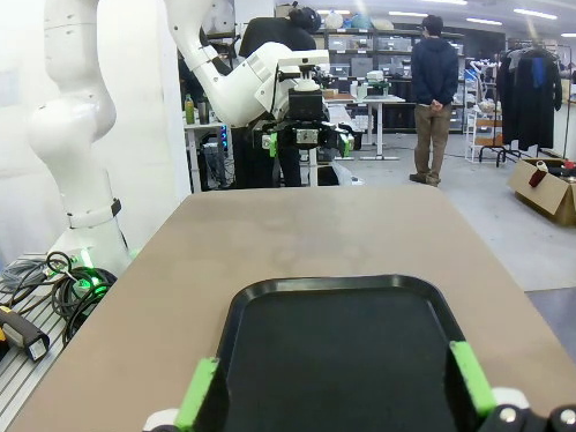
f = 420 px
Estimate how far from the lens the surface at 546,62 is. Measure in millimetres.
3199
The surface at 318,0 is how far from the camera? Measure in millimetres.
5343
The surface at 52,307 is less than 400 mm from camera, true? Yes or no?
No
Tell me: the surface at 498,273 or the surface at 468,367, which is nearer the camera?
surface at 468,367
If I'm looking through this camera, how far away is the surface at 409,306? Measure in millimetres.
473
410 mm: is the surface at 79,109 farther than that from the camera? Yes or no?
Yes
